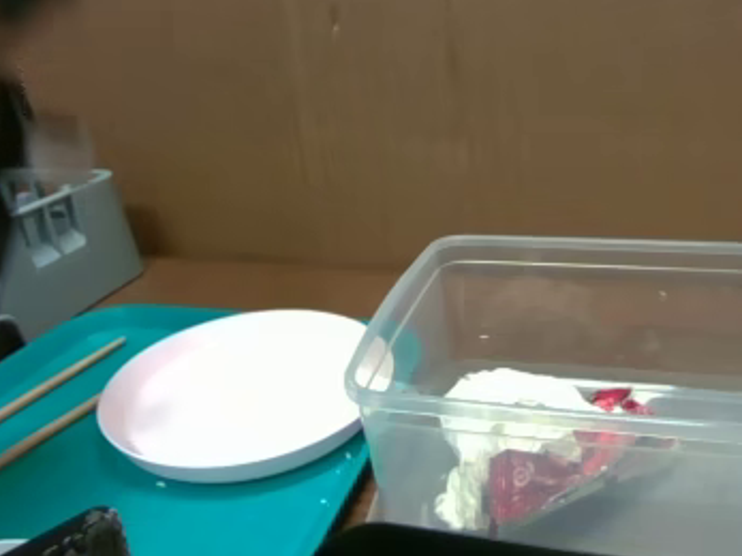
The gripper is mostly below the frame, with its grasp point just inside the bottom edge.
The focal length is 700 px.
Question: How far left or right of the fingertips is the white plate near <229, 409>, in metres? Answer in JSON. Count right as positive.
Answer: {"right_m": -0.149}

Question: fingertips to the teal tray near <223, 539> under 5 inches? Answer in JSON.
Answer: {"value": false}

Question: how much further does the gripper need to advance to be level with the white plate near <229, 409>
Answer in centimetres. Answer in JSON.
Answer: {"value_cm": 30.3}

